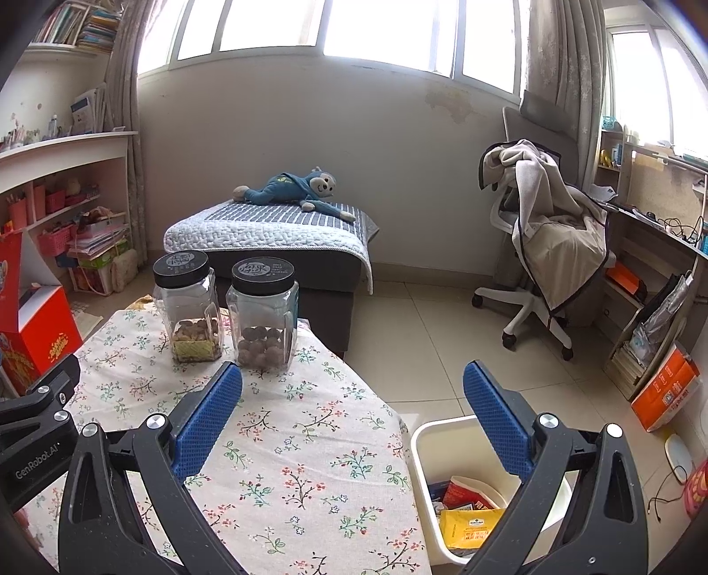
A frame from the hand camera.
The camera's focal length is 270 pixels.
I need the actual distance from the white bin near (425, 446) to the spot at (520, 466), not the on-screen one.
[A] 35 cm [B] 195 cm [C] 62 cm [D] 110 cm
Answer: [A] 35 cm
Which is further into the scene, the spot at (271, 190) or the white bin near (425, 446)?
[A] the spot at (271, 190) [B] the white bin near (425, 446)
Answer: [A] the spot at (271, 190)
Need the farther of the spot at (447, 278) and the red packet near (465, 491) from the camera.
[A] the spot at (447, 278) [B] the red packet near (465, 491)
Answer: [A] the spot at (447, 278)
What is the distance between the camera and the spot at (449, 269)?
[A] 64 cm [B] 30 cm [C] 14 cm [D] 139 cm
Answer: [D] 139 cm
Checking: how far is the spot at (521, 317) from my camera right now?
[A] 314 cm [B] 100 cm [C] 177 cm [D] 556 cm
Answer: [B] 100 cm
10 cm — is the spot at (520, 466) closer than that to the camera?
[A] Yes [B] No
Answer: [A] Yes
